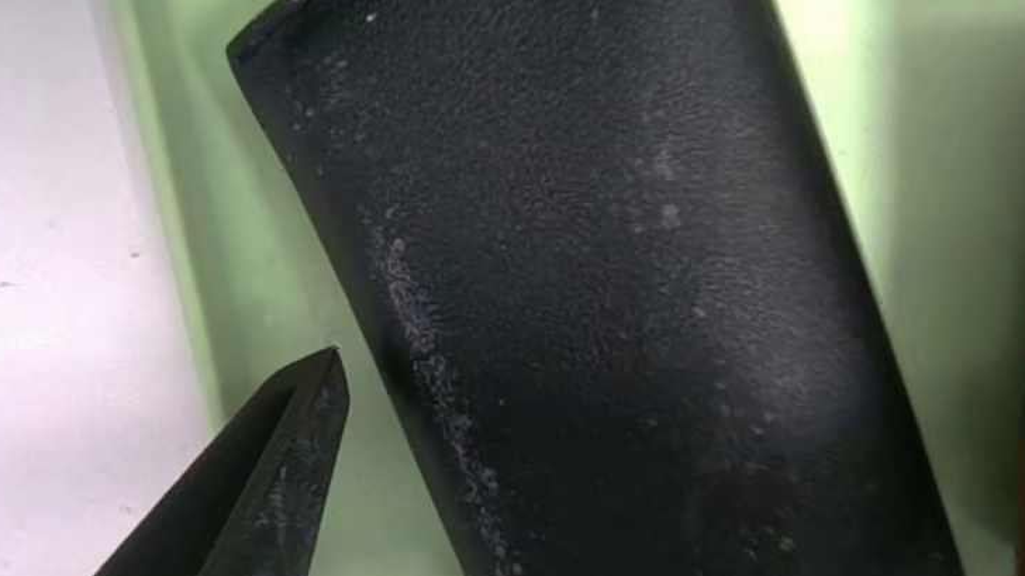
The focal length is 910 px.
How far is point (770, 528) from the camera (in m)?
0.126
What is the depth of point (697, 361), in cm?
12.2
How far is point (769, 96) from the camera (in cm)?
12.0
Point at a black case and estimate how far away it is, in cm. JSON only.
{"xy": [625, 393], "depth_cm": 12.3}
